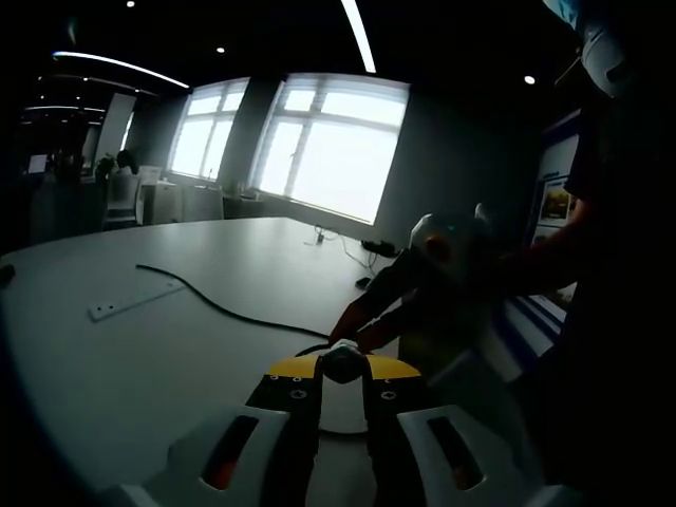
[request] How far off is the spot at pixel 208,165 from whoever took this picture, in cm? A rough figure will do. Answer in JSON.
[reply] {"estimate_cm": 317}
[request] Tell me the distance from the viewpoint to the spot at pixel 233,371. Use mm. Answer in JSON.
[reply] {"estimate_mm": 317}
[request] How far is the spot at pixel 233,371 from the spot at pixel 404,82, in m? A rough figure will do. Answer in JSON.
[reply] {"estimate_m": 3.01}
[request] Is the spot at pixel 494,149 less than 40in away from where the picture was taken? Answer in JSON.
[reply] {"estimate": false}
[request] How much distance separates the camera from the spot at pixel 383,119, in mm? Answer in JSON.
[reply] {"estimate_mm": 2291}
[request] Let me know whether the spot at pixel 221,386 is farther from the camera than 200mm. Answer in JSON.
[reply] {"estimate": true}
